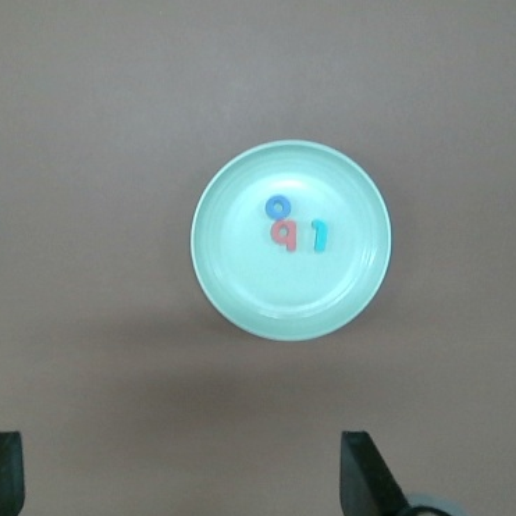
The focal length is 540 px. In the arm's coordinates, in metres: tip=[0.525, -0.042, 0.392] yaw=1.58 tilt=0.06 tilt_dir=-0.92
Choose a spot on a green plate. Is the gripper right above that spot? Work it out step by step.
Green plate: at (241, 277)
Where the gripper would land: (226, 253)
Gap right in the picture ~ 0.015 m
Gap up in the picture ~ -0.024 m
Picture right, in the arm's axes = (cos(yaw), sin(yaw)) = (cos(1.58), sin(1.58)) = (-0.009, 1.000)
Picture up, in the arm's axes = (-sin(yaw), cos(yaw)) = (-1.000, -0.009)
Move = gap right * picture right + gap up * picture up = 0.015 * (-0.009, 1.000) + (-0.024) * (-1.000, -0.009) = (0.024, 0.015) m
Target = tip + move = (0.525, -0.042) + (0.024, 0.015) = (0.549, -0.027) m
Length of the move = sqrt(0.024**2 + 0.015**2) = 0.028 m
Lined up (within 0.02 m)? 0.028 >= 0.02, so no
